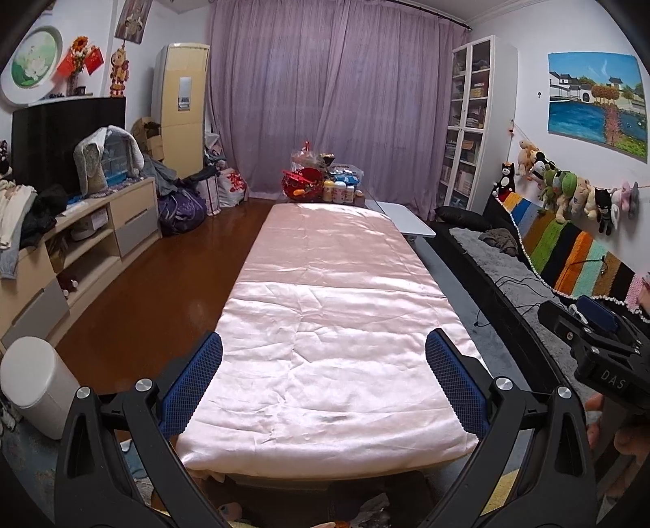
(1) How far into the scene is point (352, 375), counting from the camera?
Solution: About 0.38 meters.
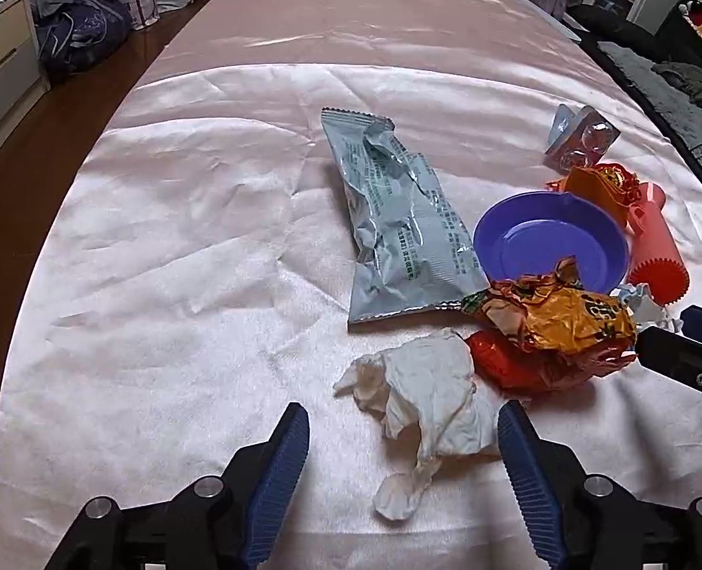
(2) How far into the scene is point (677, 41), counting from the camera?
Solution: About 1.05 meters.
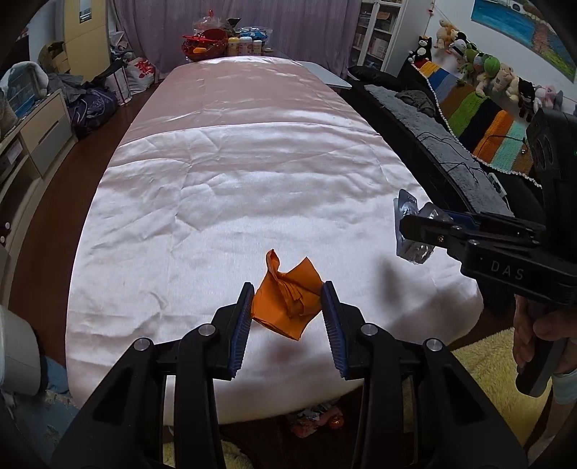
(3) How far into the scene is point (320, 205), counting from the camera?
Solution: About 0.27 meters.
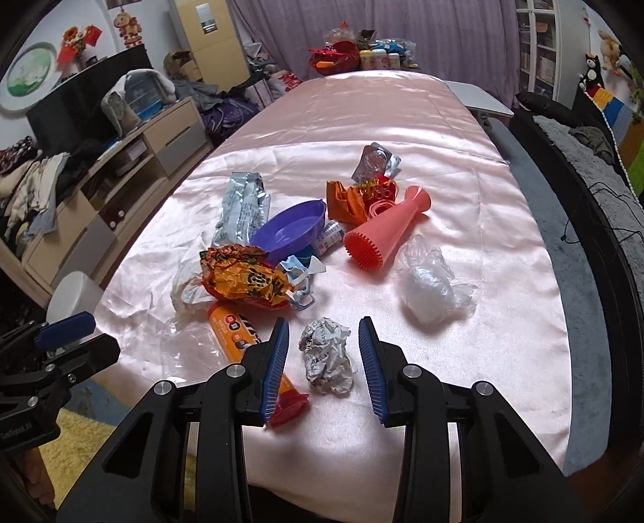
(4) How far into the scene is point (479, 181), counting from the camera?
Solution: About 0.24 meters.
